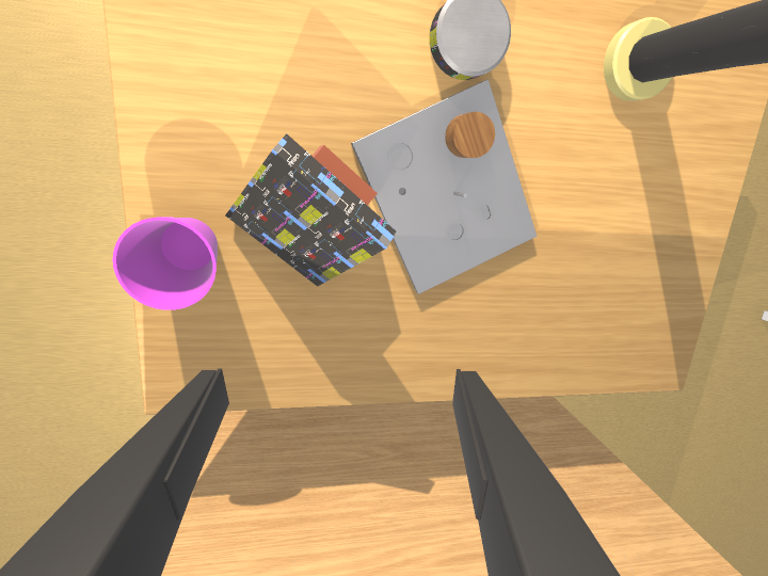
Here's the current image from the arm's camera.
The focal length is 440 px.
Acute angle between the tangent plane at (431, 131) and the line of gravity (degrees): 90 degrees
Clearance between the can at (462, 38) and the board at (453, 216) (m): 0.007 m
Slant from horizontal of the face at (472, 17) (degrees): 0 degrees
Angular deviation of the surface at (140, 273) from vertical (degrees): 8 degrees
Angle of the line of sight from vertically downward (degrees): 20 degrees
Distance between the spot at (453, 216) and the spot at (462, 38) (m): 0.193 m
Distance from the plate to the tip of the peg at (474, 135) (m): 0.030 m
